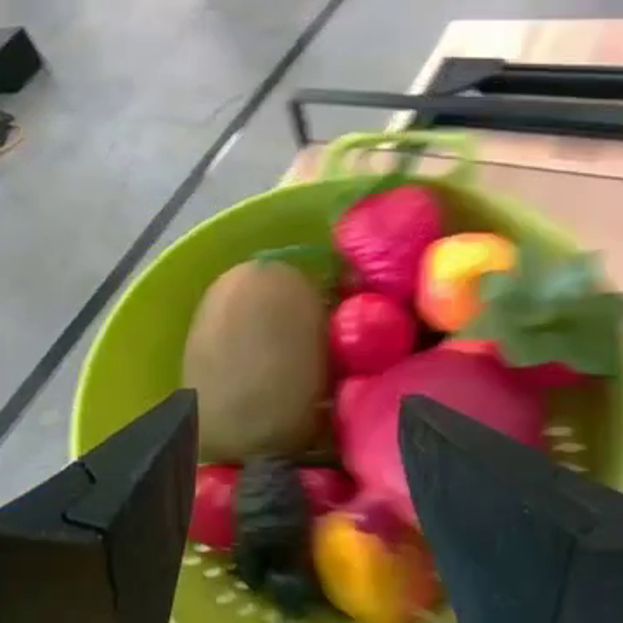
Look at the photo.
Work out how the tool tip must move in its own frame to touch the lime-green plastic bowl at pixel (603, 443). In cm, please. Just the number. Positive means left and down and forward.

(-7.3, +1.7, +1.6)

